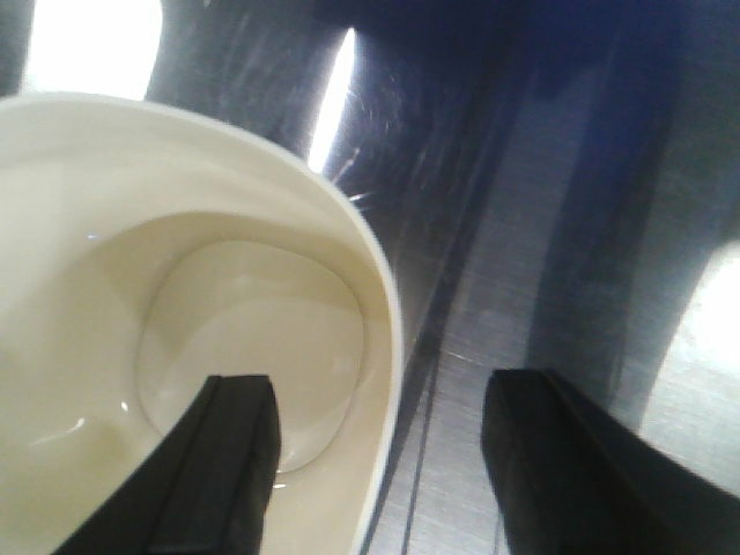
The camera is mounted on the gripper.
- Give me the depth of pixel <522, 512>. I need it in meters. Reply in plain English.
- The camera is separated from pixel <522, 512> by 0.087 m.
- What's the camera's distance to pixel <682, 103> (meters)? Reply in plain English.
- The camera is separated from pixel <682, 103> by 0.209 m.
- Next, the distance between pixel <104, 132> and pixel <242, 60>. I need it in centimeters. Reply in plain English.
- Measured point to point, pixel <104, 132> and pixel <242, 60> are 10.8 cm apart.
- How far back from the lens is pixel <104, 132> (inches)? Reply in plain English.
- Measured from the camera, pixel <104, 132> is 4.9 in away.
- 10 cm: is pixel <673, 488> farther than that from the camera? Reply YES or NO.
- NO
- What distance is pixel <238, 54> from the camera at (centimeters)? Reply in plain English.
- Pixel <238, 54> sits 22.2 cm from the camera.
